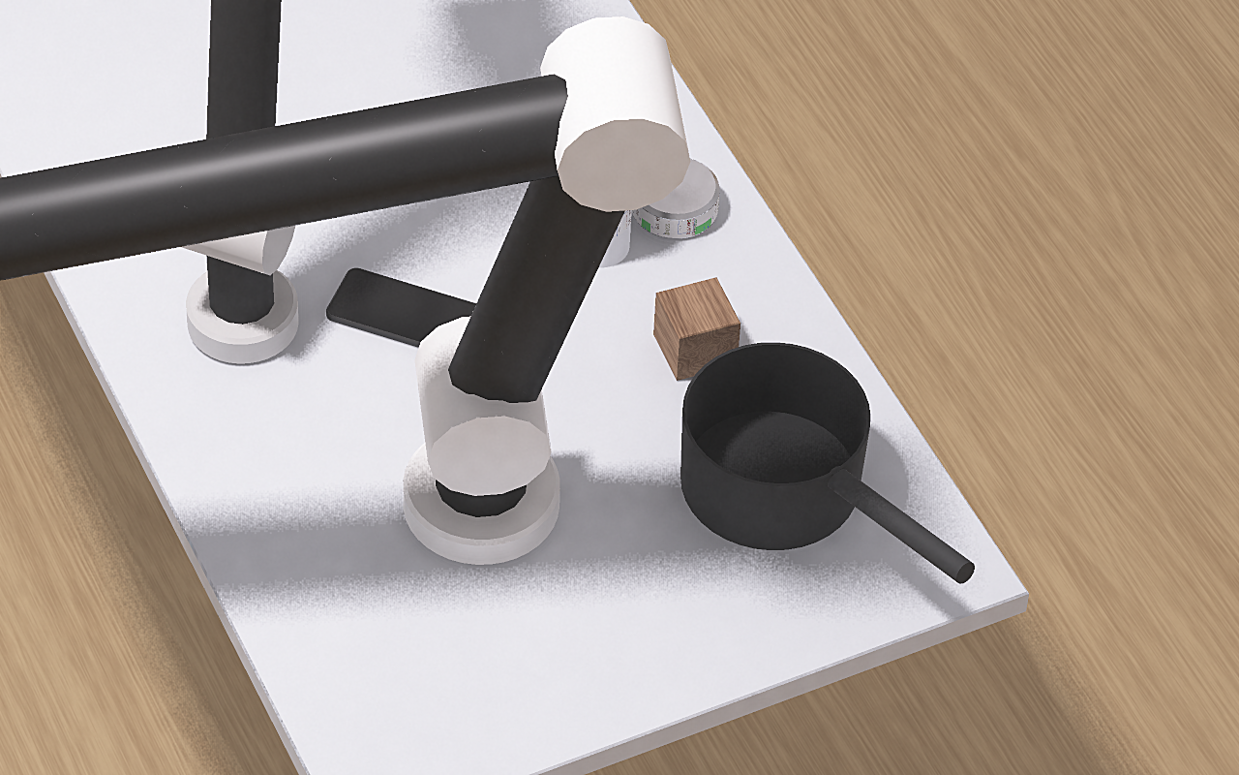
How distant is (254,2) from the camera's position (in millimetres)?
3459

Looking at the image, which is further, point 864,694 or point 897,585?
point 864,694

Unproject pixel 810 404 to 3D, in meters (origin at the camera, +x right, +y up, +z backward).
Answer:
(0.177, -0.016, -3.684)

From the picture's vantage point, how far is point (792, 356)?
11.967 ft

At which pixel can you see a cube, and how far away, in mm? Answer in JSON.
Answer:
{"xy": [694, 325], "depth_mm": 3695}

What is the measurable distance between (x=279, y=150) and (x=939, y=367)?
5.158 feet

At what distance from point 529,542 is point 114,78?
72.7cm

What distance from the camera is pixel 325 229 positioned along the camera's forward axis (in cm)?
384.3

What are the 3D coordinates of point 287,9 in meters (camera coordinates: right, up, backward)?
(-0.336, 0.384, -4.039)

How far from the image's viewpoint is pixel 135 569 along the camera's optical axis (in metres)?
4.417

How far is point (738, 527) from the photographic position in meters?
3.587

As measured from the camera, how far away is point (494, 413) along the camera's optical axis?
135.59 inches

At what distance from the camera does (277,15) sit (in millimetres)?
3489

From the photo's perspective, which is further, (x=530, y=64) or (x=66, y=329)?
(x=66, y=329)

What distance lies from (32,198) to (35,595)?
48.41 inches

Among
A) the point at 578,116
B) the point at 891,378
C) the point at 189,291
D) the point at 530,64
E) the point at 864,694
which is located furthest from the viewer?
the point at 891,378

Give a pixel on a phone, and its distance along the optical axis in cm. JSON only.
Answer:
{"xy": [393, 307], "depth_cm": 376.8}

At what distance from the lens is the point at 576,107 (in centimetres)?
320.9

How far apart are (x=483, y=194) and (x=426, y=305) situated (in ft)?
0.535
